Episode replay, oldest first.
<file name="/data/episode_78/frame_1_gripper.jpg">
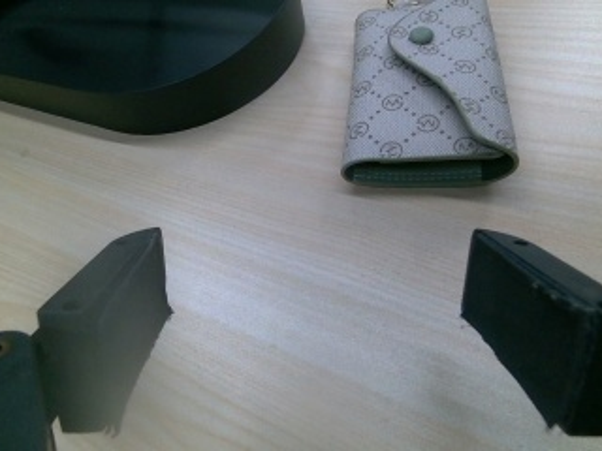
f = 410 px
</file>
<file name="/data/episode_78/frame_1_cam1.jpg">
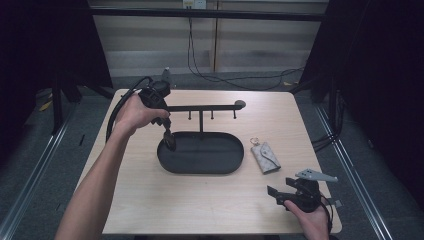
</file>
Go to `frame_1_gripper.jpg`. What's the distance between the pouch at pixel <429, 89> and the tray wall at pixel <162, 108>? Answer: About 12.6 centimetres, straight-line.
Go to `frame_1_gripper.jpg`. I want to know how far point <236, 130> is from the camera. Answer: Close to 20.9 centimetres.
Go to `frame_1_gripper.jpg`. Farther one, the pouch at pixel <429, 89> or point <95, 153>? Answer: I think point <95, 153>.
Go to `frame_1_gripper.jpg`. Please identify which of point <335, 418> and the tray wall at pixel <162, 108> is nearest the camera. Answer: Point <335, 418> is the nearer one.
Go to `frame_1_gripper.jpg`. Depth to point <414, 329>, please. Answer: Estimated at 14.2 centimetres.
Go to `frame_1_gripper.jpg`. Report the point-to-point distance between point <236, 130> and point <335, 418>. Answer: Roughly 14.2 centimetres in a straight line.
